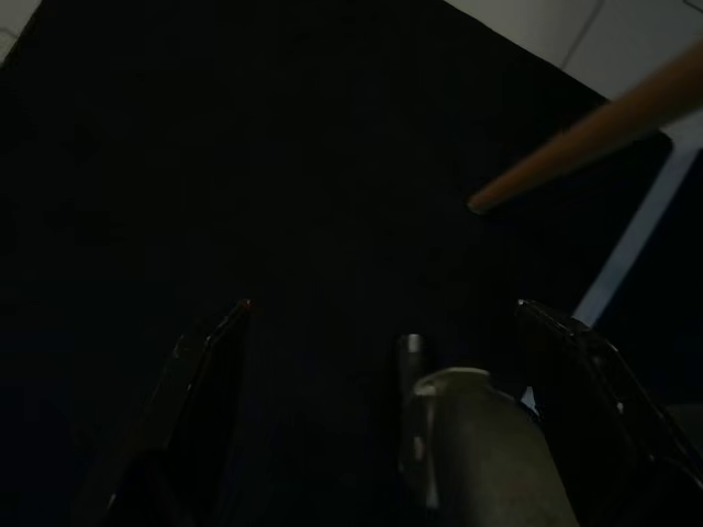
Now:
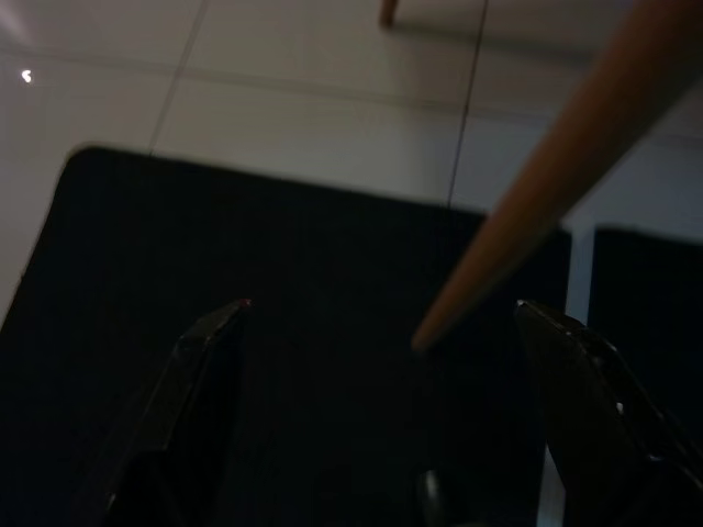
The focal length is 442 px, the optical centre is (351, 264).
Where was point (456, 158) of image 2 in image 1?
[592, 16]
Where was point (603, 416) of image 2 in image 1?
on the gripper
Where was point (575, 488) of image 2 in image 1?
on the gripper
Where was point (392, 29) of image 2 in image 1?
out of view
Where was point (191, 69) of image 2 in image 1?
out of view
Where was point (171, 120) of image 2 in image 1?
out of view
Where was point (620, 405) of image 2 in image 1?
on the gripper
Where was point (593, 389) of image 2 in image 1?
on the gripper
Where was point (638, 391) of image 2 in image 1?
on the gripper
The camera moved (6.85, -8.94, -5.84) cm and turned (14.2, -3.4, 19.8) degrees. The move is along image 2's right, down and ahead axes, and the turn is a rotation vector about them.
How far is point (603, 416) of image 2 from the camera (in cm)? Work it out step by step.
Same point in image 1: it moves with the camera, so can't triangulate
Estimated depth ≈ 7.1 cm
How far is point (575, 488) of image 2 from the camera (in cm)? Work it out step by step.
Same point in image 1: it moves with the camera, so can't triangulate
Estimated depth ≈ 8.0 cm
